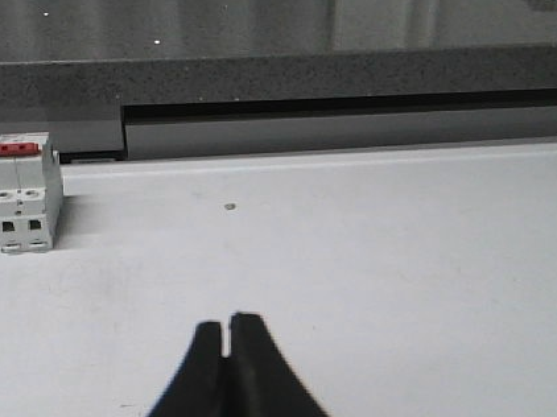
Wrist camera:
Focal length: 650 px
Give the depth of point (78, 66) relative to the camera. 50.6 cm
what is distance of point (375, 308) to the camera 40.9 cm
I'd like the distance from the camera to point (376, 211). 51.0 cm
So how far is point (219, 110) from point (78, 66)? 13.4 cm
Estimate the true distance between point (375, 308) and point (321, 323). 3.8 cm
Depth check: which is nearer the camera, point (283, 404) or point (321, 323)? Point (283, 404)
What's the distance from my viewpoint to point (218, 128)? 57.8 cm
